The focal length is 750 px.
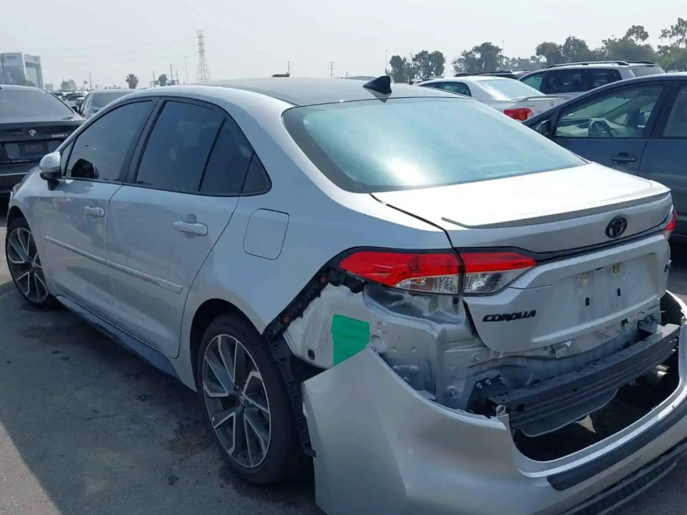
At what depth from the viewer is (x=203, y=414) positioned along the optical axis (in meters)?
4.01

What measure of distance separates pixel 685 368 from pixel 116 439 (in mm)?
2704

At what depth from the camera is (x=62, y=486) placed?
333 cm

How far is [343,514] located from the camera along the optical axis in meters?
2.70

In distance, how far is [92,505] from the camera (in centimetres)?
317

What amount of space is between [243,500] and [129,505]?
0.49 metres

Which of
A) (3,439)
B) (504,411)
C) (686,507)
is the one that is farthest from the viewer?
(3,439)

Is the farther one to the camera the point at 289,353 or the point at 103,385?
the point at 103,385

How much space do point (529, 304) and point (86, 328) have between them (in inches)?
151

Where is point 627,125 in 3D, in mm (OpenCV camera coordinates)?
(2574, -1195, 6774)

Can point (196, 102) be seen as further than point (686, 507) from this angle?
Yes

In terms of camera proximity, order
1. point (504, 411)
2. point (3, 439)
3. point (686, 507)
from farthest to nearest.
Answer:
point (3, 439) > point (686, 507) > point (504, 411)

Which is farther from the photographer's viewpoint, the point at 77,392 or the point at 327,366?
the point at 77,392

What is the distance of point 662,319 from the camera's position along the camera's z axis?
131 inches

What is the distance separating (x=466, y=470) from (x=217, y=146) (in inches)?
75.9

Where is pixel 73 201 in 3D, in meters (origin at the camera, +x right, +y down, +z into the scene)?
(-1.66, -0.34, 4.60)

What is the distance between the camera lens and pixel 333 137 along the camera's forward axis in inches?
124

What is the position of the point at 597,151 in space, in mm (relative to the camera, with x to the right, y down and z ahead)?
(2339, -976, 6885)

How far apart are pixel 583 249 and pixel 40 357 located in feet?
11.9

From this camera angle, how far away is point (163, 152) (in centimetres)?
391

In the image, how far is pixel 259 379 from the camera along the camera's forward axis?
10.2 ft

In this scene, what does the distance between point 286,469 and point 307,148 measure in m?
1.33

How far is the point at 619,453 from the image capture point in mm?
2635
